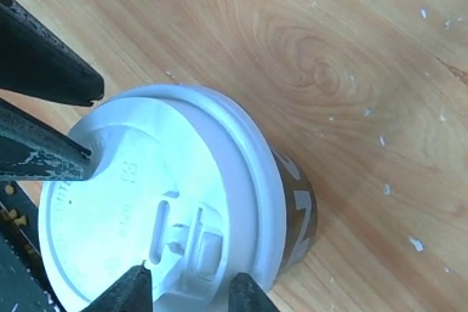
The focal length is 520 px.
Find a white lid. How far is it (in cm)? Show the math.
Position in the image: (175, 208)
Edge pixels: (94, 173), (273, 278)
Size in the image = √((273 − 94)² + (278 − 173)²) = 208 px
True size ≈ 6.5 cm
Distance = focal length × true size / size in the image = 520 × 6.5 / 208 = 16.2 cm
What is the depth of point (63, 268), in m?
0.18
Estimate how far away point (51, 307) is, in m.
0.32
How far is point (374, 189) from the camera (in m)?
0.23
